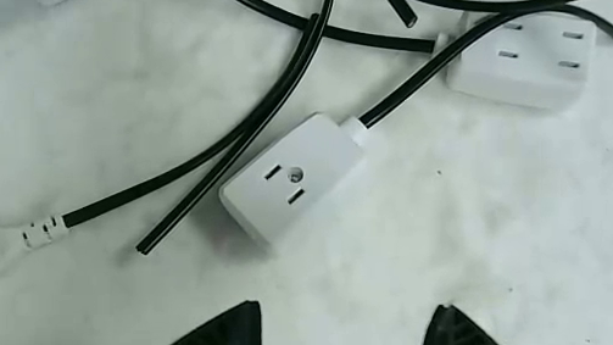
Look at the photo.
[request] How much is the width of the wider white socket block at pixel (525, 60) (centimetres)?
[reply] Maybe 4.2 centimeters.
